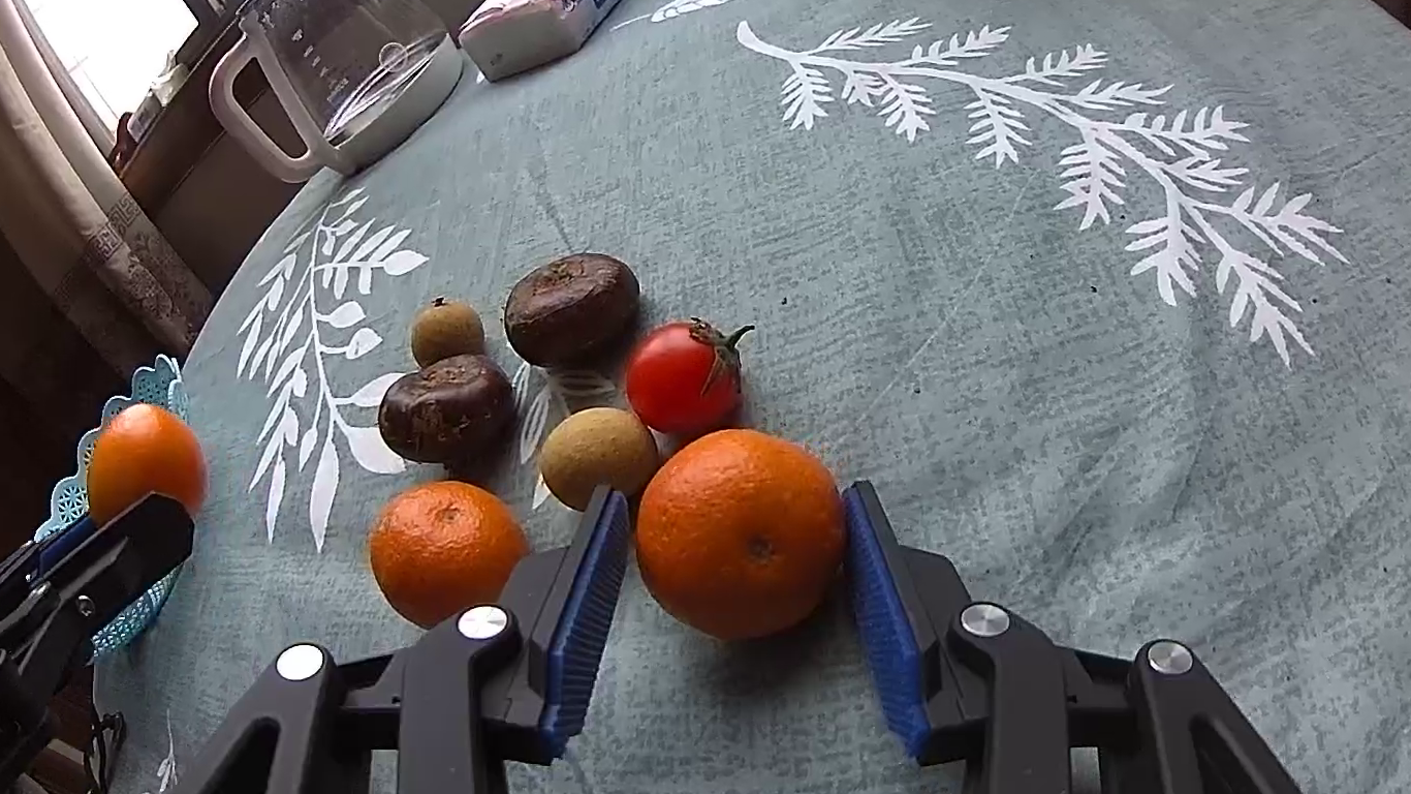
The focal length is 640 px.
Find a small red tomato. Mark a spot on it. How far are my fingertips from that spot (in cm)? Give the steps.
Where the fingertips would meet: at (738, 513), depth ≈ 12.9 cm
Small red tomato: at (684, 371), depth ≈ 14.7 cm
Ahead = object depth - fingertip depth = 14.7 - 12.9 = 1.8 cm
Right of the fingertips ≈ -1.2 cm
Down from the fingertips ≈ -2.9 cm
Straight-line distance = √(ahead² + right² + down²) = √(1.8² + (-1.2)² + (-2.9)²) = 3.6 cm
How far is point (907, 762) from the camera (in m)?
0.091
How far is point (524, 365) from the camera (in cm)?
20.3
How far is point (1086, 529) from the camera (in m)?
0.106
